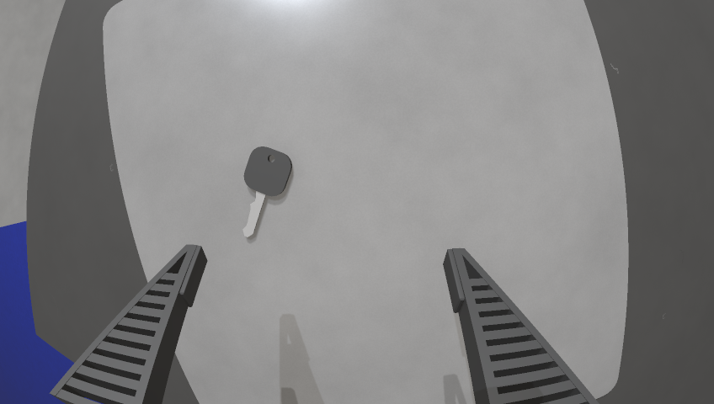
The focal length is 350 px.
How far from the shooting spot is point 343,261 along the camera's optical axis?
7.08 inches

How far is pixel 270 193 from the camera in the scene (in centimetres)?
17.4

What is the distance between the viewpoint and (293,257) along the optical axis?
7.13 inches

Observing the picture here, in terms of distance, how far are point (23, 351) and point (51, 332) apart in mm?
1673

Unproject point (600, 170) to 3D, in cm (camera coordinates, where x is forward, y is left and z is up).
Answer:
(16.4, -14.0, 1.8)

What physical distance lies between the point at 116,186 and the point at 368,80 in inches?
6.64

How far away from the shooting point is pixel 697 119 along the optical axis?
0.507ft

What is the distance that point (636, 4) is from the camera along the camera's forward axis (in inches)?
5.85

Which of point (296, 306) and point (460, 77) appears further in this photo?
point (296, 306)

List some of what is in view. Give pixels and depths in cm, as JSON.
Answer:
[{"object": "key", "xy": [264, 180], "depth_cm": 17.4}]

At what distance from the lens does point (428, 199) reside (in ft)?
0.567

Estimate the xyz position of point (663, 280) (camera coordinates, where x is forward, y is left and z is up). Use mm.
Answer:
(171, -216, -55)

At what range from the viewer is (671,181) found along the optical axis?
0.162m

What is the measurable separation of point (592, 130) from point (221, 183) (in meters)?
0.210

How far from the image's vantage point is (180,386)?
0.662 ft

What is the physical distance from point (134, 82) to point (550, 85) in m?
0.243

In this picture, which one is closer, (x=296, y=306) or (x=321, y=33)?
(x=321, y=33)
